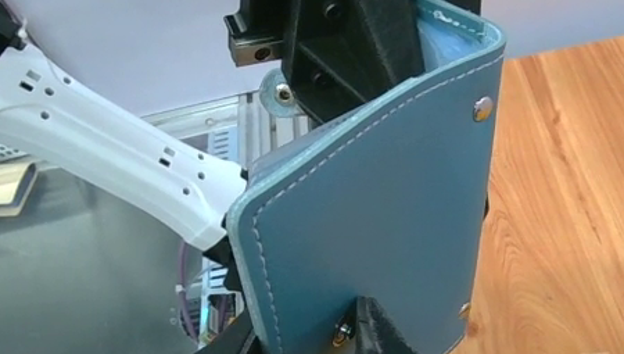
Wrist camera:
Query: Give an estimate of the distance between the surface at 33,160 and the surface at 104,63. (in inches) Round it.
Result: That's roughly 7 in.
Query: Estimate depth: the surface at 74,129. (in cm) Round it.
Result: 43 cm, roughly.
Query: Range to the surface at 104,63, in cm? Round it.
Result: The depth is 76 cm.
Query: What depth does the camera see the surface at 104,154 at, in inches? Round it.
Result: Looks like 17 in.
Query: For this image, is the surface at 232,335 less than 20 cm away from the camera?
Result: yes
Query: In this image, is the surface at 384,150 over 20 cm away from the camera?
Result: no
